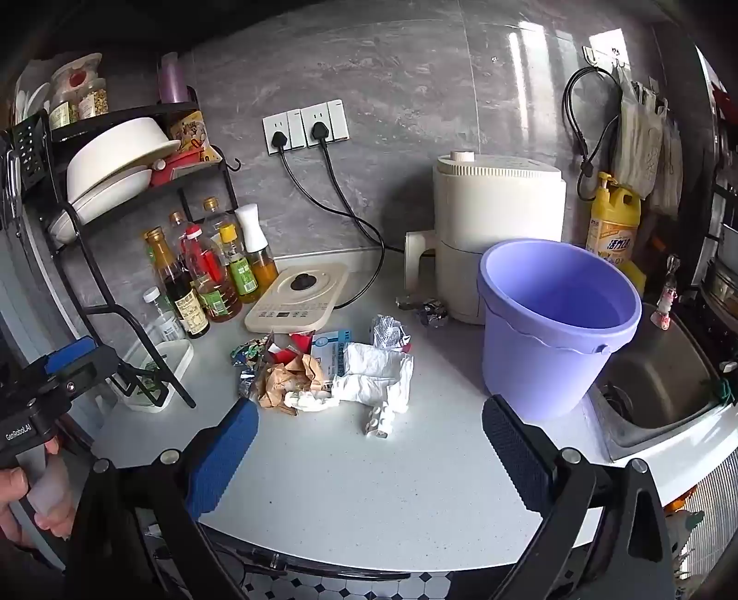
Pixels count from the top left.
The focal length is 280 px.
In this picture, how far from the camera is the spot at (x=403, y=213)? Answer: 22.6 inches.
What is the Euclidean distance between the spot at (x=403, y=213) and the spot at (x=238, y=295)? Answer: 16.0 inches.
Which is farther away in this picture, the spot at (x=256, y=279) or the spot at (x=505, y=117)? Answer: The spot at (x=256, y=279).
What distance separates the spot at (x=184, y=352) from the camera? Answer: 18.6 inches.
